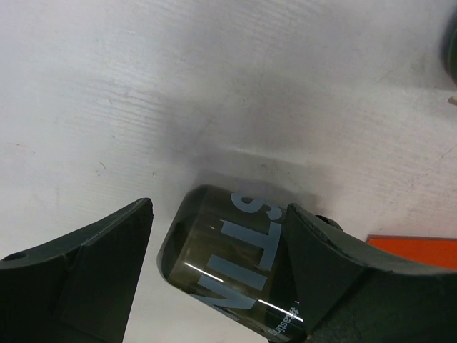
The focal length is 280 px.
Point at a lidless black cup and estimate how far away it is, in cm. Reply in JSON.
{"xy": [224, 255], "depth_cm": 14.5}
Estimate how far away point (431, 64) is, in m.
0.158
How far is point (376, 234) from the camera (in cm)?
22.5
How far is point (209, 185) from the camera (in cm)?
19.7
